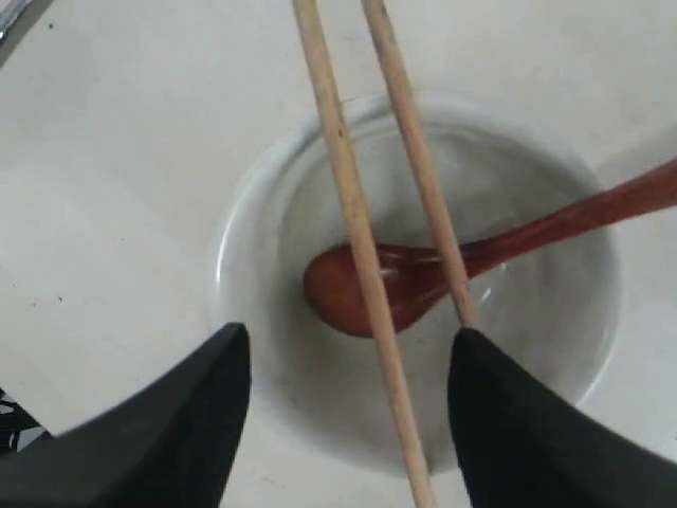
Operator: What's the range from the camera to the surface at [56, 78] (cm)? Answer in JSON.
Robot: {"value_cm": 19.7}
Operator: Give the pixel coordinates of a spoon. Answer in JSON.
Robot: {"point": [340, 294]}
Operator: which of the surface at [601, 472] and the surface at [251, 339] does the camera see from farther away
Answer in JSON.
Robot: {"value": "surface at [251, 339]"}
